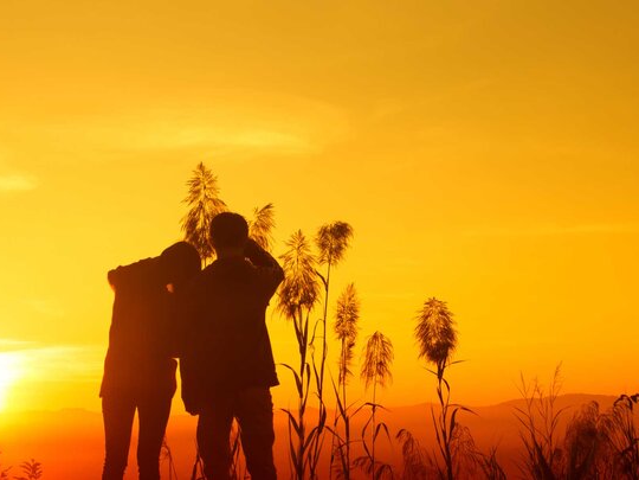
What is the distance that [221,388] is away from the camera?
516cm

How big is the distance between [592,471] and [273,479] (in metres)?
3.35

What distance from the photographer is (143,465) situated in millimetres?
6426

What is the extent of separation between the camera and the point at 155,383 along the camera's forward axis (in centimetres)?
638

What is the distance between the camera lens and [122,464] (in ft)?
21.5

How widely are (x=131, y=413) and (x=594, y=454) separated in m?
3.62

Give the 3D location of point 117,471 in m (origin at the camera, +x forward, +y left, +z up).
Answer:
(6.52, 1.41, -1.61)

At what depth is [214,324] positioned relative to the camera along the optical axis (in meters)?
5.20

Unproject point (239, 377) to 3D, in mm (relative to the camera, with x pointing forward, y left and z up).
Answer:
(5133, 438, -752)

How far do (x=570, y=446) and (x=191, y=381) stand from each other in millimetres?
3588

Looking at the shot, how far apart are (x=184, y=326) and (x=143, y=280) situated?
1159mm

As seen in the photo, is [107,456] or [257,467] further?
[107,456]

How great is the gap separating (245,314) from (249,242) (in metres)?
0.52

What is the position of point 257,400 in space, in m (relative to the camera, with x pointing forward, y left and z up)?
(5.17, 0.34, -0.88)

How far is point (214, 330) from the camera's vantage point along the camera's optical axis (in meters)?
5.20

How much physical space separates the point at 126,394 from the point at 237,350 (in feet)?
5.17

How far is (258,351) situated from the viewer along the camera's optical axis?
204 inches

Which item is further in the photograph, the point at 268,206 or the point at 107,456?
the point at 268,206

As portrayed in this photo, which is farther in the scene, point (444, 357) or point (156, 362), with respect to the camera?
point (444, 357)

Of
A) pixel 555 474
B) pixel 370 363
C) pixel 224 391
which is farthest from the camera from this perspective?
pixel 370 363

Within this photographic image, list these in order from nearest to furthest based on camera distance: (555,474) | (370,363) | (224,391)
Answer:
(224,391) < (555,474) < (370,363)

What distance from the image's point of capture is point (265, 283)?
530 centimetres

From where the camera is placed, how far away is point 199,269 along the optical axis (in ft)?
20.8
